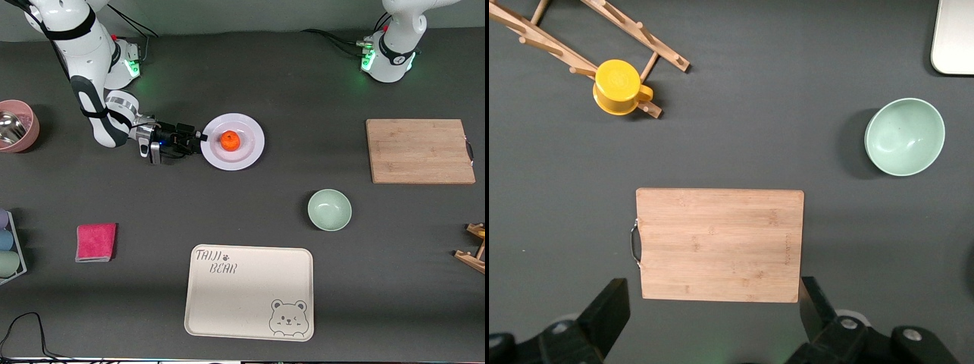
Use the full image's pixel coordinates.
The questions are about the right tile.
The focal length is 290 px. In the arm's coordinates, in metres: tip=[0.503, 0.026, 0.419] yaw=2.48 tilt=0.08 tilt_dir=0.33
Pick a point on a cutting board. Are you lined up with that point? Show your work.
Cutting board: at (720, 245)
Where the gripper would land: (738, 182)
Gap right in the image ≈ -0.038 m
Gap up in the image ≈ -0.125 m
Image right, in the arm's axes = (cos(yaw), sin(yaw)) = (cos(2.48), sin(2.48)) = (-0.789, 0.614)
Image up, in the arm's axes = (-sin(yaw), cos(yaw)) = (-0.614, -0.789)
Move = gap right × image right + gap up × image up = -0.038 × (-0.789, 0.614) + (-0.125) × (-0.614, -0.789) = (0.107, 0.075) m
New position = tip + move = (0.503, 0.026) + (0.107, 0.075) = (0.610, 0.101) m
Distance to move = √(0.107² + 0.075²) = 0.131 m
Lined up (within 0.02 m)? 0.131 ≥ 0.02, so no
